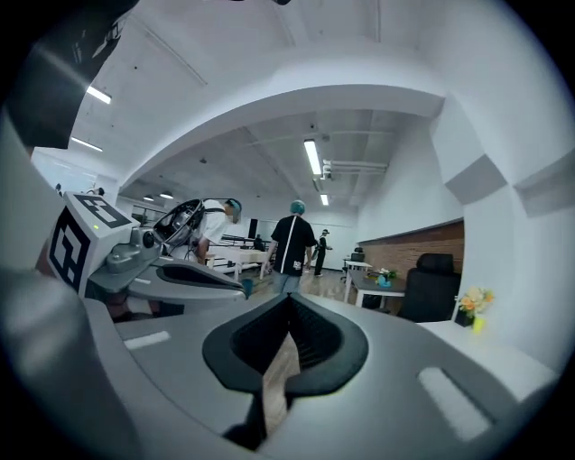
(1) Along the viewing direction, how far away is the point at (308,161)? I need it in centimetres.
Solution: around 336.1 centimetres
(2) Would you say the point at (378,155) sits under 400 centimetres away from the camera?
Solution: yes
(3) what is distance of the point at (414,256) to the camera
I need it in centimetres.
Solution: around 138.0 centimetres
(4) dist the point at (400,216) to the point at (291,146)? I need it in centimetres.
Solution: around 264.6 centimetres
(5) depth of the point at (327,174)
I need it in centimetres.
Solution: around 298.9 centimetres
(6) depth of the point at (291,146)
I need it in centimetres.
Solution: around 286.5 centimetres
